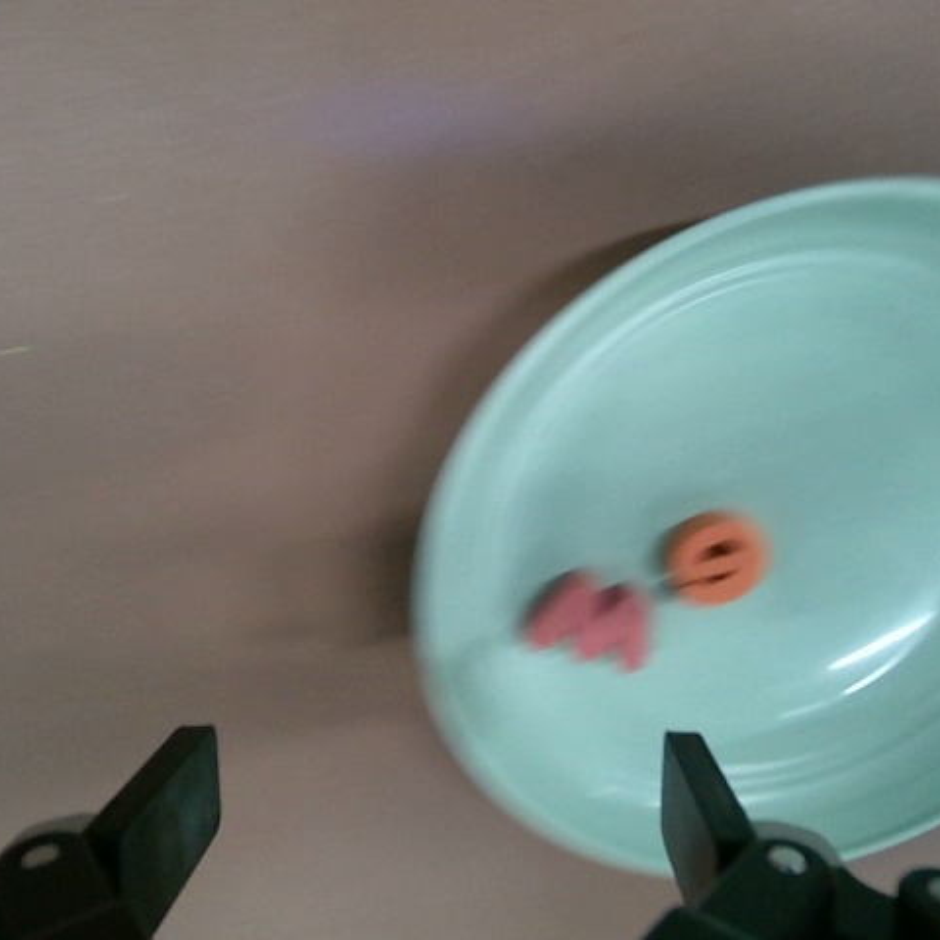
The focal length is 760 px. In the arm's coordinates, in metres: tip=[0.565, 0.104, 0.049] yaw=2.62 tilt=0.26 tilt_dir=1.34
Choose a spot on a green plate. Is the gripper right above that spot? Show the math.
Green plate: pixel (923, 351)
Where the gripper would land: (443, 671)
Error right in the picture ≈ 0.124 m
Error up in the picture ≈ 0.073 m
Picture right, in the arm's axes = (cos(yaw), sin(yaw)) = (cos(2.62), sin(2.62)) = (-0.867, 0.498)
Picture up, in the arm's axes = (-sin(yaw), cos(yaw)) = (-0.498, -0.867)
Move = error right × picture right + error up × picture up = 0.124 × (-0.867, 0.498) + 0.073 × (-0.498, -0.867) = (-0.144, -0.002) m
Target = tip + move = (0.565, 0.104) + (-0.144, -0.002) = (0.421, 0.102) m
Length of the move = √((-0.144)² + (-0.002)²) = 0.144 m
Lined up (within 0.02 m)? 0.144 ≥ 0.02, so no
